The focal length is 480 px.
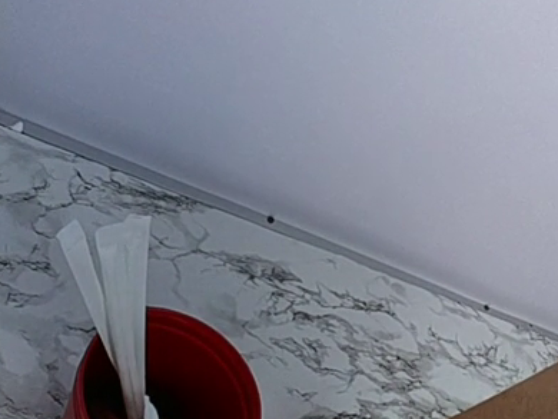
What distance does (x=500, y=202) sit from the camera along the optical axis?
2.006 feet

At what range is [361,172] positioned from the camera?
1.938ft

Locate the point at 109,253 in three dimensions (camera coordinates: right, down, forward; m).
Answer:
(-0.081, 0.020, 0.221)

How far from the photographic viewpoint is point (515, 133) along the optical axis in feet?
1.76

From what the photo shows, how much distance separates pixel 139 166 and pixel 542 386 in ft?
1.64

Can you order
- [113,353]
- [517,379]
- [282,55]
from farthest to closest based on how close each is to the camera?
[517,379], [282,55], [113,353]

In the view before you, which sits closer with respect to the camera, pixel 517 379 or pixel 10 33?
pixel 10 33

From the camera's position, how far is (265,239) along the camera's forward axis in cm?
58.7

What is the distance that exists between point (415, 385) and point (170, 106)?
0.44 m

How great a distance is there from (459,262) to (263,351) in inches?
14.55

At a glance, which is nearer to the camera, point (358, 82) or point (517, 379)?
point (358, 82)

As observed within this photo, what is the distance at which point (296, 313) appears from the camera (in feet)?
1.74

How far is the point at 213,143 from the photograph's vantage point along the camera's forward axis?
568 mm

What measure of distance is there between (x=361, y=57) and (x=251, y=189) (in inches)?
8.67

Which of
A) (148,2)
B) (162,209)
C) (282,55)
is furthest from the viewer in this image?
(162,209)

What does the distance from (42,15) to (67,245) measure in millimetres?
371

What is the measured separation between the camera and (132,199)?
0.52 metres

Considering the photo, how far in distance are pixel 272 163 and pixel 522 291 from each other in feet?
1.60

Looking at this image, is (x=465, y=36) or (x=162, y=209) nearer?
(x=465, y=36)

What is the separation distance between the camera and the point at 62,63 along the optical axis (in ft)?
1.62

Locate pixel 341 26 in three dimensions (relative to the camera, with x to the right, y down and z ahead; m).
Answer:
(0.062, -0.187, 0.466)

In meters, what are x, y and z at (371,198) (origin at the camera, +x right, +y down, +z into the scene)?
(0.119, -0.015, 0.617)

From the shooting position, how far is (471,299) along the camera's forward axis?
758 mm
